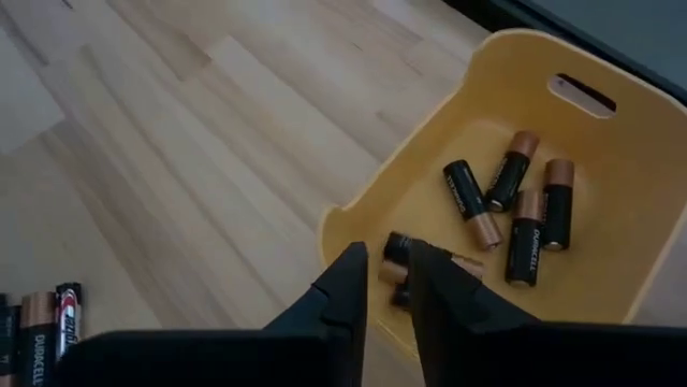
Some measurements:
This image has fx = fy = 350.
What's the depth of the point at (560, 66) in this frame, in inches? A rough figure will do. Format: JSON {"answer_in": 7}
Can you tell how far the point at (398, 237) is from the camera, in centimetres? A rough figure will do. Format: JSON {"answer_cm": 18}
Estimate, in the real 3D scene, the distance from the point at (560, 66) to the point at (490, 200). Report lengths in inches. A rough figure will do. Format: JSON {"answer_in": 3}
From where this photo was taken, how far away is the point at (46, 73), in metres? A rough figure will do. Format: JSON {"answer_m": 0.24}
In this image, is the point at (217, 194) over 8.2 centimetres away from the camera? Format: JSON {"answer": true}
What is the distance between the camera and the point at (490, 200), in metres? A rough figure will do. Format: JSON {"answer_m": 0.18}
